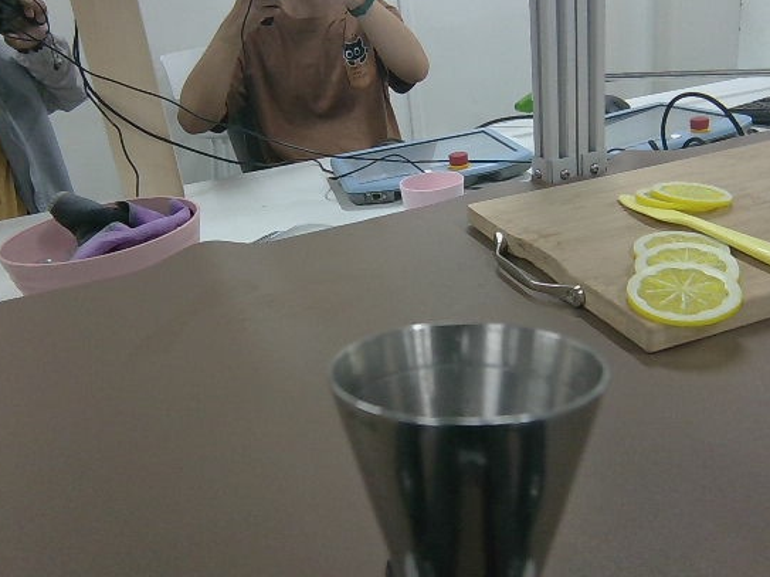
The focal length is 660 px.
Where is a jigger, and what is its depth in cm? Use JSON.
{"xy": [505, 384], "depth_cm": 21.6}
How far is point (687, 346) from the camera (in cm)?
35.3
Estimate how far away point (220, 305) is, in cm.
46.1
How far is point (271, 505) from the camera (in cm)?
27.6
